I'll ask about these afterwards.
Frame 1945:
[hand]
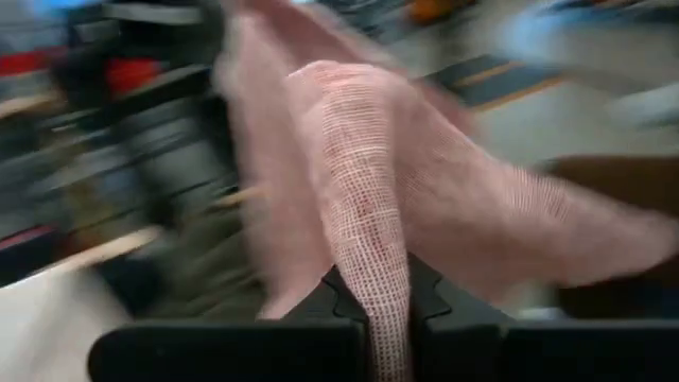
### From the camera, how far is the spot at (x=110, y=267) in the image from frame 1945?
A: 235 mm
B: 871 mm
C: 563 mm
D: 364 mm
C

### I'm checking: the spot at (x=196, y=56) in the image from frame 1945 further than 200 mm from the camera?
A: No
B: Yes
B

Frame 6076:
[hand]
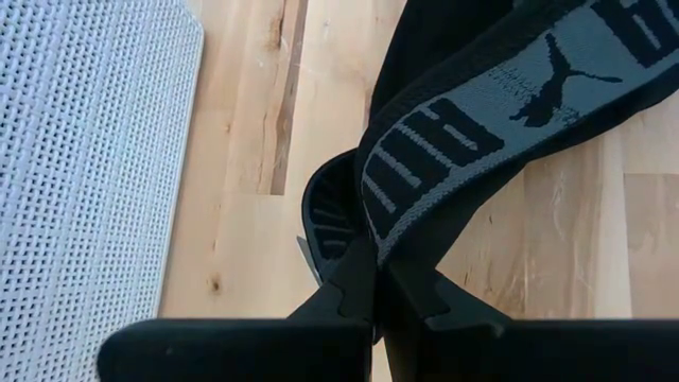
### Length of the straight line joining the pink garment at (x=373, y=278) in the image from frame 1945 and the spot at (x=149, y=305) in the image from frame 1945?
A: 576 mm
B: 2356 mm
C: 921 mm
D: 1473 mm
A

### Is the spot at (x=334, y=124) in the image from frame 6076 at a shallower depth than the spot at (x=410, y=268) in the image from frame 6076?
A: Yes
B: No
B

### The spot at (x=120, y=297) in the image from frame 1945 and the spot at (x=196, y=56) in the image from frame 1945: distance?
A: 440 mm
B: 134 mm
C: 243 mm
A

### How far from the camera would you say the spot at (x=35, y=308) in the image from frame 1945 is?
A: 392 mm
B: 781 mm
A

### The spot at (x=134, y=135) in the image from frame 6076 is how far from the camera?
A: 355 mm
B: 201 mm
B

